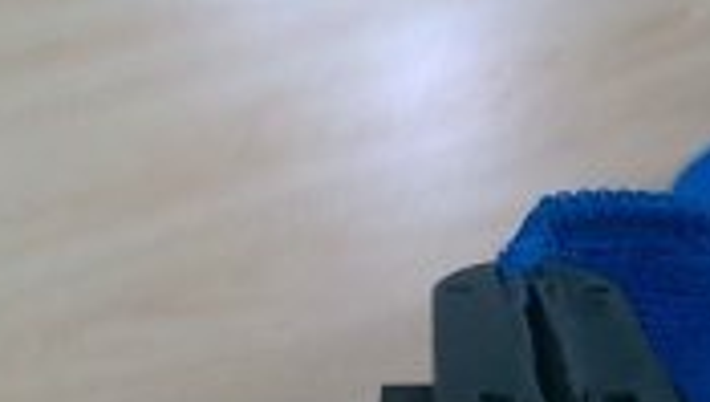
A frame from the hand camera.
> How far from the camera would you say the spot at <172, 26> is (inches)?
The depth is 13.9 inches.
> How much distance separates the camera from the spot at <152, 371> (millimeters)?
229 millimeters, roughly.
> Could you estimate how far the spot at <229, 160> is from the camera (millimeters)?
I'd say 292 millimeters.
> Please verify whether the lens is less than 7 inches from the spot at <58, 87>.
No
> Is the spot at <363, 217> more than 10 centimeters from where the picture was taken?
Yes
